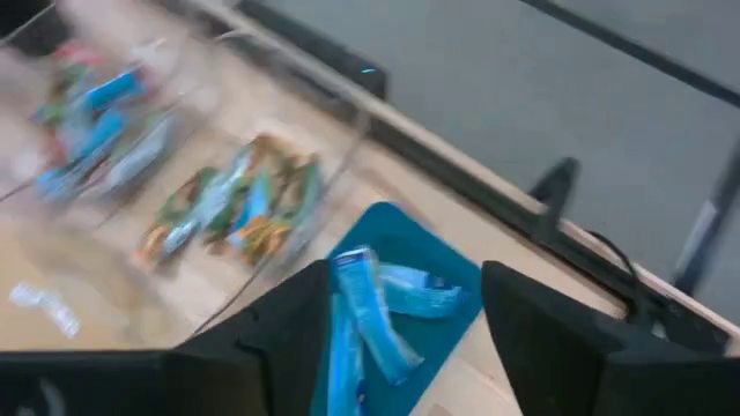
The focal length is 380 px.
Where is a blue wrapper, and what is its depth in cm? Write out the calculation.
Location: (355, 266)
Endpoints: (348, 252), (406, 377)
Apparent size = √((406 − 348)² + (377 − 252)²) = 138 px
Physical size ≈ 12.1 cm
Depth = focal length × physical size / apparent size = 380 × 12.1 / 138 = 33.3 cm
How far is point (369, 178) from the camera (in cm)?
41.5
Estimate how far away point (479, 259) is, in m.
0.381
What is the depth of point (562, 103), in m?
1.483
